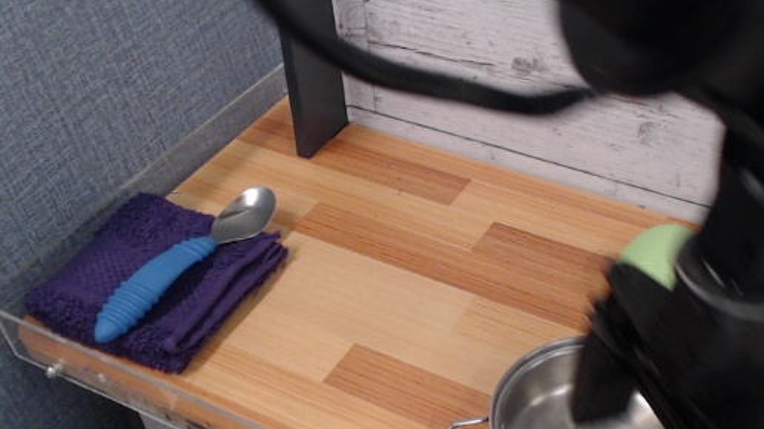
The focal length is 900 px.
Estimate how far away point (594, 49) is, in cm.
16.9
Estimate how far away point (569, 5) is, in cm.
17.4
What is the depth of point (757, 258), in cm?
25.7
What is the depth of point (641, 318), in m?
0.319
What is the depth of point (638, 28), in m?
0.157
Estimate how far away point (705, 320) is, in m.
0.282
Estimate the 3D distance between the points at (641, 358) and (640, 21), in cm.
19.0
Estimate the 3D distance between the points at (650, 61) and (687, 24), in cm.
1.2
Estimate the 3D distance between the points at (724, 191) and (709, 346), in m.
0.051
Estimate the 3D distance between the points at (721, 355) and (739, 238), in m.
0.043
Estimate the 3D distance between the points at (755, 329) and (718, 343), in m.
0.013
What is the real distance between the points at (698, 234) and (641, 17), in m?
0.129
